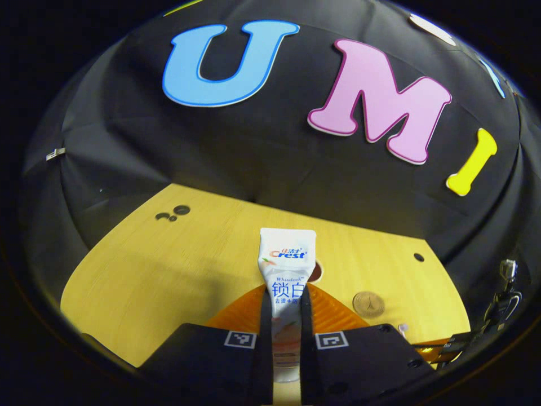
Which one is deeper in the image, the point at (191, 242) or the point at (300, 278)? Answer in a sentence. Measured from the camera, the farther of the point at (300, 278) and the point at (191, 242) is the point at (191, 242).
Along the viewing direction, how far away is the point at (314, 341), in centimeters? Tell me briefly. The point at (314, 341) appears at a camera distance of 6cm.
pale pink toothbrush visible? no
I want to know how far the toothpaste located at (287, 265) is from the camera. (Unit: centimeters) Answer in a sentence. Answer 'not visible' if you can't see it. In camera coordinates, the toothpaste located at (287, 265) has a depth of 13cm.
